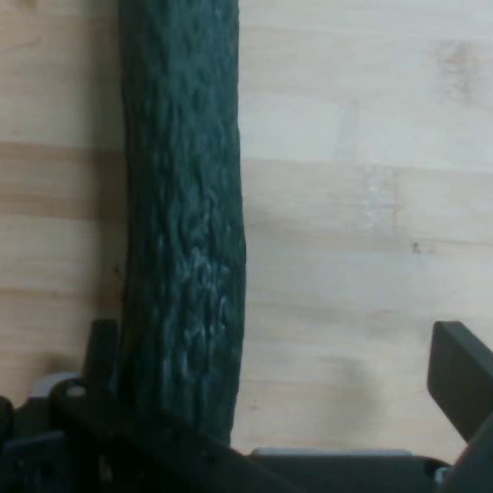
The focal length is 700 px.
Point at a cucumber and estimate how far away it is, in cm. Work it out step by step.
Location: (182, 203)
Edges: (128, 189), (240, 189)
Size in pixels = 240 − 128 = 112 px
Actual size ≈ 2.8 cm
Distance = focal length × actual size ÷ size in pixels = 700 × 2.8 ÷ 112 = 17.5 cm
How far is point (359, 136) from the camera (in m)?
0.239
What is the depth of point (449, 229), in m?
0.233
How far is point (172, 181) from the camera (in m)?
0.170
